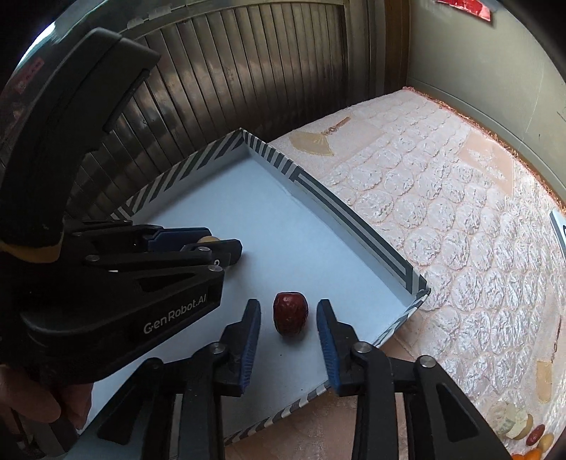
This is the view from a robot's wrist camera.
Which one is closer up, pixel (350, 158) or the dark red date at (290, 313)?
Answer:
The dark red date at (290, 313) is the nearer one.
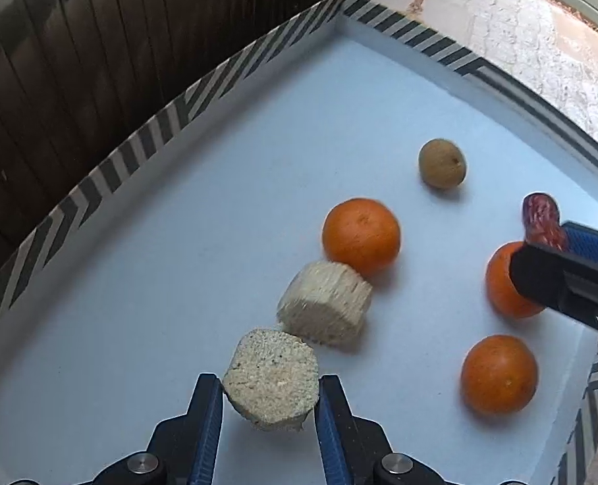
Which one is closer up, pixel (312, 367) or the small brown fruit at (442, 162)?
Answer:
Pixel (312, 367) is the nearer one.
